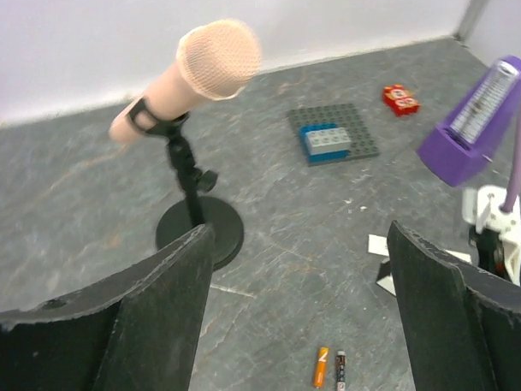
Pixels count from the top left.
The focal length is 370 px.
How far should you strafe to line up with the orange battery? (in cm) Number only. Use signs: + is right. Answer: 1.7
What is the remaining forward travel for the fingers to reach the orange battery? (in cm) Number only. Answer: 2.2
